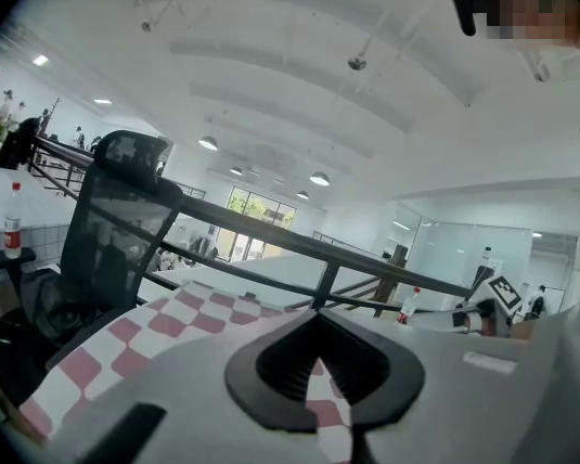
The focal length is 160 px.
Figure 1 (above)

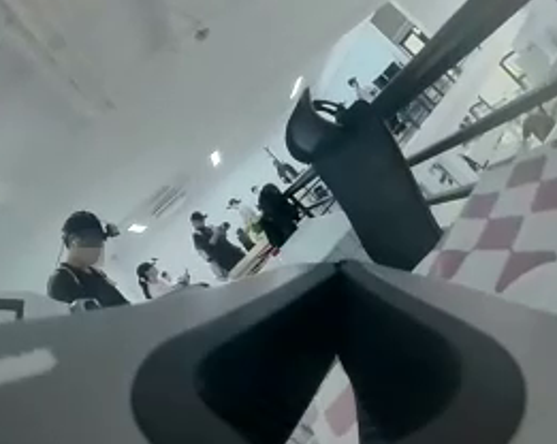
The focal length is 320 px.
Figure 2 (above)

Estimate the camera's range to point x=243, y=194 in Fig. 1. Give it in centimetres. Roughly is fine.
Approximately 597 cm.
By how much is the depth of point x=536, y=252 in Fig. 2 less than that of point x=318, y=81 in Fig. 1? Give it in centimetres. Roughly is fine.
211 cm.
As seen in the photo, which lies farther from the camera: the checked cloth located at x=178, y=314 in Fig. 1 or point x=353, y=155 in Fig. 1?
Point x=353, y=155 in Fig. 1.
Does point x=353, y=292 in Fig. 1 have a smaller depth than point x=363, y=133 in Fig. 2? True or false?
False.
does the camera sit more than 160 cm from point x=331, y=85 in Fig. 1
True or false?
True.
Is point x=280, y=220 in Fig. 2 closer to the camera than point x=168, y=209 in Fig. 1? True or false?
False.
